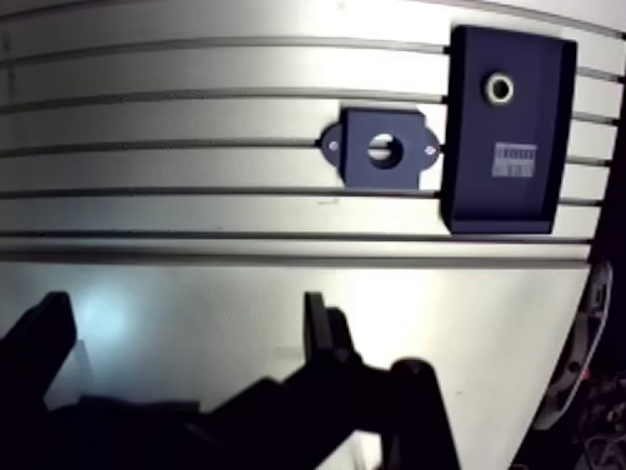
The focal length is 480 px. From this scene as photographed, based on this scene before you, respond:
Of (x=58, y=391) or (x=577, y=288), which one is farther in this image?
(x=58, y=391)

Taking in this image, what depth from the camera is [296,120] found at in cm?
45.5

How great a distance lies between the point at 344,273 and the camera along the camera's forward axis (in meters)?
0.516

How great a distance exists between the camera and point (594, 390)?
1.847 meters

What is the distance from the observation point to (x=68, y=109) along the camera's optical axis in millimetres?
434

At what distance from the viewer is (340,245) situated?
51.6 centimetres

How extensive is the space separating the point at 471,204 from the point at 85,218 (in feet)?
1.374

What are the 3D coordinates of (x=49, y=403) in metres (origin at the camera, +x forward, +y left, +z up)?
(0.591, 0.381, -0.246)

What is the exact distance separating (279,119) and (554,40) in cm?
29.6

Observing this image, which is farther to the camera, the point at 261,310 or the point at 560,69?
the point at 261,310

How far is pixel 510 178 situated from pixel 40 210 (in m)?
0.520

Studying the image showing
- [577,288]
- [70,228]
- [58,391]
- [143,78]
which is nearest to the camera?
[143,78]

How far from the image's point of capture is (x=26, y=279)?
495mm

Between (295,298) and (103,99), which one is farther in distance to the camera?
(295,298)

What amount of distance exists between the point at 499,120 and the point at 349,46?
0.169 m

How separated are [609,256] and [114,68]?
186.4 cm

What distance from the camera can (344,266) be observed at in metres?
0.514

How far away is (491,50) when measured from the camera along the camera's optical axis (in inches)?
16.69

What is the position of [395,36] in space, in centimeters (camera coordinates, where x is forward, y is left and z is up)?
(42.2, -8.0, 18.7)

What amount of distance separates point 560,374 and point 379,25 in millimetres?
521

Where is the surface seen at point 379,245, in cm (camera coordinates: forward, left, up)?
(51.8, -7.2, -1.1)

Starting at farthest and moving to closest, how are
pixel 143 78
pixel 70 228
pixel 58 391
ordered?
pixel 58 391
pixel 70 228
pixel 143 78

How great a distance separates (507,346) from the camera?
1.878ft
